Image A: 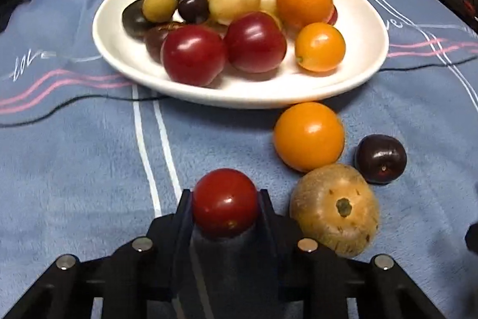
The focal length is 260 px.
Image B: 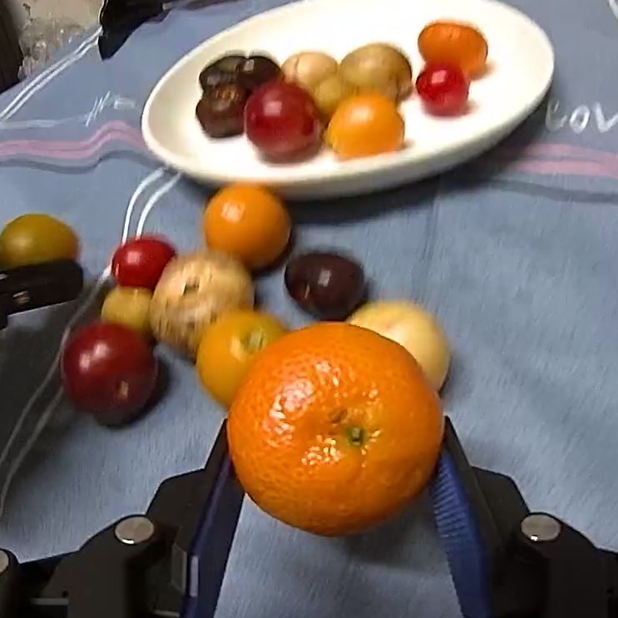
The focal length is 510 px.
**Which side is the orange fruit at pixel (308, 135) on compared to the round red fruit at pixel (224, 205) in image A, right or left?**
Right

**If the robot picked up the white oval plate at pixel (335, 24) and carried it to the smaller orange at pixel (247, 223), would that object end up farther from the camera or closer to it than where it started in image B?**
Closer

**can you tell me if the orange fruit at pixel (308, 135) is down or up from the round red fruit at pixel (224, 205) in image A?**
Up

